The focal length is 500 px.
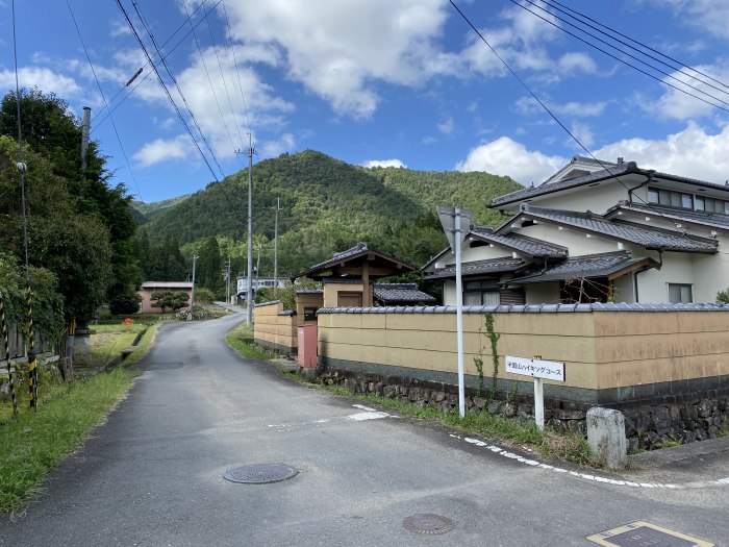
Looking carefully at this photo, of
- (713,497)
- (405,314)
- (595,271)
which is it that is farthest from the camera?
(595,271)

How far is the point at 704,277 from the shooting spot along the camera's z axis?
1477cm

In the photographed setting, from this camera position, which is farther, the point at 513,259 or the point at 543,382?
the point at 513,259

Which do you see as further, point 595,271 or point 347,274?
point 347,274

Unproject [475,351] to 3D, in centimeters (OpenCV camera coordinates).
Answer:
(178, 126, 806)

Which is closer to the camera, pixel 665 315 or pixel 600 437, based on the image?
pixel 600 437

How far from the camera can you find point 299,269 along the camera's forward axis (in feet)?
241

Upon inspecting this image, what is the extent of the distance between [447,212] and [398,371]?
12.4 ft

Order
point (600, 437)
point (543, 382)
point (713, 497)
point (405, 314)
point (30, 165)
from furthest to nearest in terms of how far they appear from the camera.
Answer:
point (30, 165), point (405, 314), point (543, 382), point (600, 437), point (713, 497)

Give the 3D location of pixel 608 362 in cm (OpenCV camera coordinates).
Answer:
(309, 112, 634)

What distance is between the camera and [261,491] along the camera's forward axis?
475 cm

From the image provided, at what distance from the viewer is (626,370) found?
6539 mm

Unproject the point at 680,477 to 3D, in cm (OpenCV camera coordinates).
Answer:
(330, 213, 523)

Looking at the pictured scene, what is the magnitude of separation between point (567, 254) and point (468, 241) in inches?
140

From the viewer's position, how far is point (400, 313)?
10.1m

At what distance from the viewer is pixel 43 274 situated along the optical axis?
12203 millimetres

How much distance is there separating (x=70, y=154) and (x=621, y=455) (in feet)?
71.9

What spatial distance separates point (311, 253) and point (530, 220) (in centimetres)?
6169

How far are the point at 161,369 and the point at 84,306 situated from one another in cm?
348

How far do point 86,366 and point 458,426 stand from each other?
15.0 m

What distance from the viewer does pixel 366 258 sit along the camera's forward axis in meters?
17.1

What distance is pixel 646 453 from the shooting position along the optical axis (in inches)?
237

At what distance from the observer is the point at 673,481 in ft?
16.7
